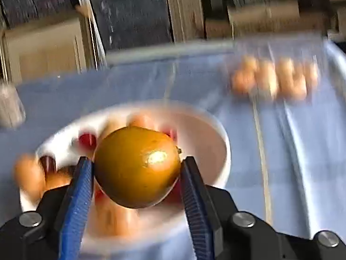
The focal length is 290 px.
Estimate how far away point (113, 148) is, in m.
0.121
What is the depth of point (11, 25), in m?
1.715
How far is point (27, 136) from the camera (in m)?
0.518
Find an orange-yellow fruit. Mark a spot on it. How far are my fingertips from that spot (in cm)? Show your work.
Where the fingertips would meet: at (137, 173), depth ≈ 12.9 cm
Orange-yellow fruit: at (138, 166), depth ≈ 11.4 cm
Forward = object depth − fingertip depth = 11.4 − 12.9 = -1.5 cm
Right of the fingertips ≈ 0.0 cm
Down from the fingertips ≈ -0.7 cm
Straight-line distance = √(forward² + right² + down²) = √((-1.5)² + 0.0² + (-0.7)²) = 1.7 cm
